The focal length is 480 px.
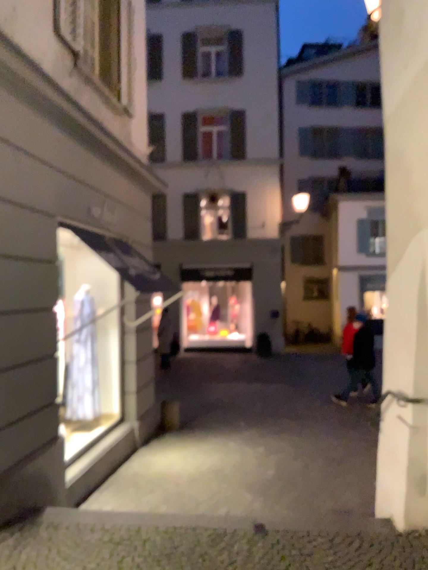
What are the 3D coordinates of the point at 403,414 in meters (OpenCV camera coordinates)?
(1.25, 0.89, 3.16)

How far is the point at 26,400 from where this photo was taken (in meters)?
3.71

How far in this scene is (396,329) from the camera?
334 centimetres

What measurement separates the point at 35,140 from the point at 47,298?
51.1 inches

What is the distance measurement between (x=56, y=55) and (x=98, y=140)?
34.0 inches

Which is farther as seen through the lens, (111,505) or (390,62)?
(111,505)

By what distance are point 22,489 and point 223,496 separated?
199 centimetres

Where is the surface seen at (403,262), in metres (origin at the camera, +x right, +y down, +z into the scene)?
(1.33, -0.11, 3.36)

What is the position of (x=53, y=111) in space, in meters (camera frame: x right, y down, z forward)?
(-1.35, -1.42, 4.07)

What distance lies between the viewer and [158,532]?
328 cm

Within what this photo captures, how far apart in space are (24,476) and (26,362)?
2.85 ft

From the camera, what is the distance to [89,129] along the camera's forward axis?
15.6 feet

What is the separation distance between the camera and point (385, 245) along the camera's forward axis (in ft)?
12.1

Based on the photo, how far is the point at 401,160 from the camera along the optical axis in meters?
3.42

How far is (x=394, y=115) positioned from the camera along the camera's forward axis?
11.5 ft

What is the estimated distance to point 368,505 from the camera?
13.0 feet

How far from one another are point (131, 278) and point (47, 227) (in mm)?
993

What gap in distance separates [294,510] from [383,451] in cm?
151

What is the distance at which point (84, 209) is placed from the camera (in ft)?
16.0
